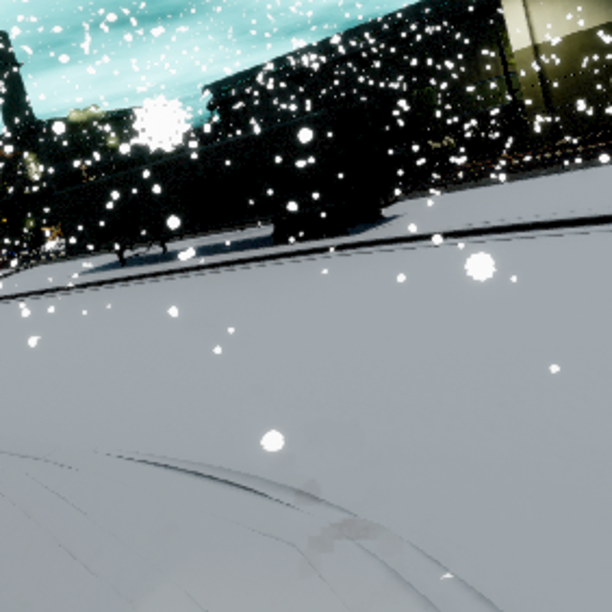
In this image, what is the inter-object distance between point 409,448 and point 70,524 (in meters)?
3.06

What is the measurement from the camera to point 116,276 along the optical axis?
24.6 m

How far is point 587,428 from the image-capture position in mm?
6239

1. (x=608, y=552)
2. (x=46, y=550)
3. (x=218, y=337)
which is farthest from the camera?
(x=218, y=337)

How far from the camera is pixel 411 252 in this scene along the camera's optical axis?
16.5 m

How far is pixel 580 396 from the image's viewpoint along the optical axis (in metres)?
6.87

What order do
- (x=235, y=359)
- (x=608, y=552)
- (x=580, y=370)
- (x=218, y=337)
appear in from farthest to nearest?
(x=218, y=337), (x=235, y=359), (x=580, y=370), (x=608, y=552)

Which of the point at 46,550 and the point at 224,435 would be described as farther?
the point at 224,435

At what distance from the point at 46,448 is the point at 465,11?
43.5 meters

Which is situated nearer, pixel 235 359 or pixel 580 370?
pixel 580 370

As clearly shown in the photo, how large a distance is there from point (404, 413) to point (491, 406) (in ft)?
2.83

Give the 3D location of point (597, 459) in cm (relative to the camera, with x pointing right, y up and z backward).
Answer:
(222, -114, -572)

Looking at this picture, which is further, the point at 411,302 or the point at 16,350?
the point at 16,350

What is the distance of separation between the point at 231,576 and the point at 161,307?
13418mm

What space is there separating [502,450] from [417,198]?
68.7 feet

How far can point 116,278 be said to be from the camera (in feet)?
80.2

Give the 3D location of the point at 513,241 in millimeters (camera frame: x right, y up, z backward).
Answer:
(4230, 1402, -14720)

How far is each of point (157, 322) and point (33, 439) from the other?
21.9ft

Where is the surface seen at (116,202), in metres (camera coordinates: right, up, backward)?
(-7.49, 4.09, -26.34)

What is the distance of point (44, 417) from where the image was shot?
1049 centimetres

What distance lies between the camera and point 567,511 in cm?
514

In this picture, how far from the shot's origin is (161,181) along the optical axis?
2429cm

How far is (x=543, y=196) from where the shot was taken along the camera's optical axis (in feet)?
59.3
